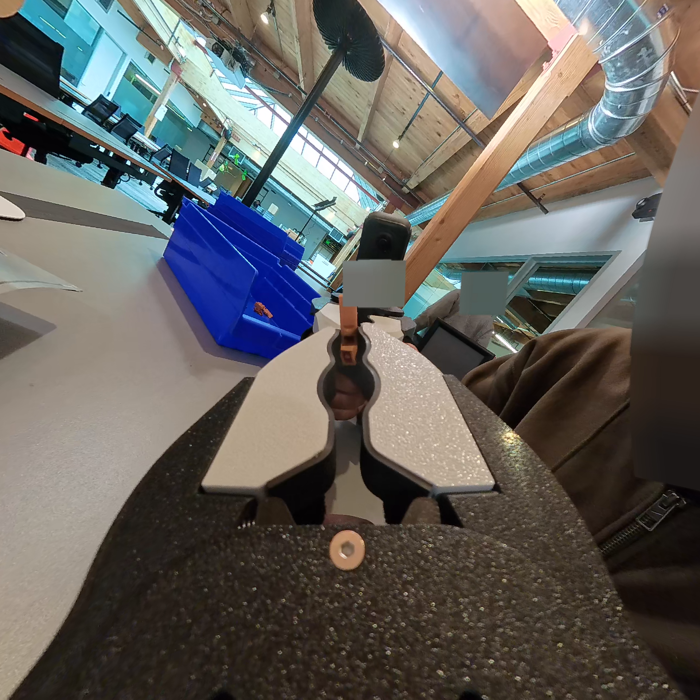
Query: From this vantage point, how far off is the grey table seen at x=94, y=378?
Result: Looks like 196 mm.
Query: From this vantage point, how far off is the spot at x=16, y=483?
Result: Looks like 126 mm.
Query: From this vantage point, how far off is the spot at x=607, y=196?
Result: Looks like 2663 mm.
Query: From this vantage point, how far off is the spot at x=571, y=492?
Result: Looks like 275 mm.
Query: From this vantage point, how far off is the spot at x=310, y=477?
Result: Looks like 69 mm.
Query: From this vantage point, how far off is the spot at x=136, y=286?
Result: Looks like 344 mm.
